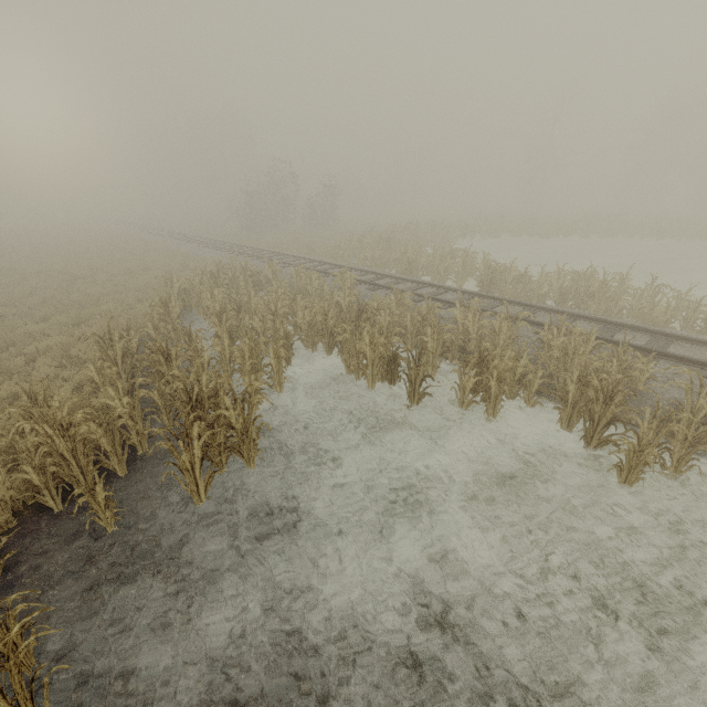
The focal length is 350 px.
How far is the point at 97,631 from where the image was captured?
14.5 ft

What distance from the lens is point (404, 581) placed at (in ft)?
16.2

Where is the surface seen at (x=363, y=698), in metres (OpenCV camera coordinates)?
(0.11, 3.74, 3.83)

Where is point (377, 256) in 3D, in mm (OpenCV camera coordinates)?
(1439, -5858, 21422)

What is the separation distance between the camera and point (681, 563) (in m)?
5.14

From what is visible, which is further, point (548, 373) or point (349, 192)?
point (349, 192)

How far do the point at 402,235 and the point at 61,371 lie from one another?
21856 mm

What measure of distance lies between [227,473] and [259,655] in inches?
127

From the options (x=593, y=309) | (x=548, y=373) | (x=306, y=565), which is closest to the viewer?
(x=306, y=565)

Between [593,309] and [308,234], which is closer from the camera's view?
[593,309]

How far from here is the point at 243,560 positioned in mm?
5246

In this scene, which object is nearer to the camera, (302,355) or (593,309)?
(302,355)

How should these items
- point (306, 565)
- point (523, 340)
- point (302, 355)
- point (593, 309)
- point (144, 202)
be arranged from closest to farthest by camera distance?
point (306, 565) → point (523, 340) → point (302, 355) → point (593, 309) → point (144, 202)

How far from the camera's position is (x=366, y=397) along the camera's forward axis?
30.4 ft

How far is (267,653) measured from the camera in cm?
421

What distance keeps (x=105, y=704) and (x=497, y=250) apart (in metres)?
31.5

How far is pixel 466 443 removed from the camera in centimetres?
757
